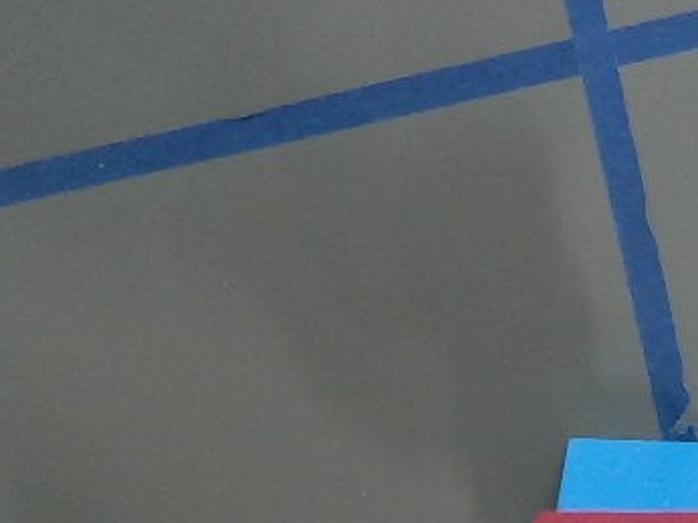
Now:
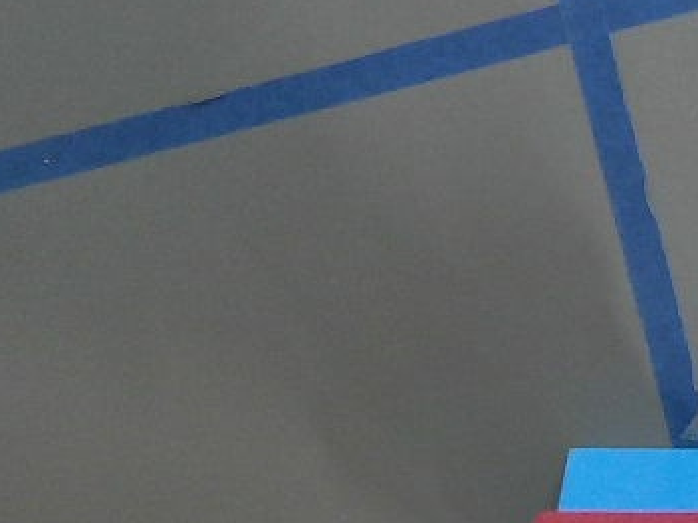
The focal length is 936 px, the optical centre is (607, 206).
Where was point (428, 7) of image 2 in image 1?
[455, 37]
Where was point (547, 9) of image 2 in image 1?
[562, 42]
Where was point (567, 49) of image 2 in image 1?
[579, 79]
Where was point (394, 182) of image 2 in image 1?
[419, 195]
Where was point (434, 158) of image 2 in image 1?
[456, 174]
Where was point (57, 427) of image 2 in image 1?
[106, 406]
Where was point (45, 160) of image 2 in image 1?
[101, 165]
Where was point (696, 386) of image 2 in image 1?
[687, 386]
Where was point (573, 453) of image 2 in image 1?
[573, 444]
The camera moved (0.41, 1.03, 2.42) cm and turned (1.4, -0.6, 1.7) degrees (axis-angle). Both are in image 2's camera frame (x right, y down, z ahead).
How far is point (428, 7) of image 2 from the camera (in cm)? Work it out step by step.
In image 1: (455, 37)
Lens distortion: small
Corrected for the turn = (455, 37) rotated by (-1.4, 0.6, -1.7) degrees = (461, 65)
Disparity in y = 65 - 7 = 58 px
Pixels from centre = 65 - 206 = -141 px
Depth = (focal length × move down - pixels from centre × move ahead) / disparity = (936 × 1.03 - (-141) × 2.42) / 58 = (964.08 - (-341.22)) / 58 = 1305.3 / 58 = 22.5 cm
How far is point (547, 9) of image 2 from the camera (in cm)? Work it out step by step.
In image 1: (562, 42)
Lens distortion: small
Corrected for the turn = (562, 42) rotated by (-1.4, 0.6, -1.7) degrees = (567, 67)
Disparity in y = 67 - 9 = 58 px
Pixels from centre = 67 - 206 = -139 px
Depth = (focal length × move down - pixels from centre × move ahead) / disparity = (936 × 1.03 - (-139) × 2.42) / 58 = (964.08 - (-336.38)) / 58 = 1300.46 / 58 = 22.4 cm
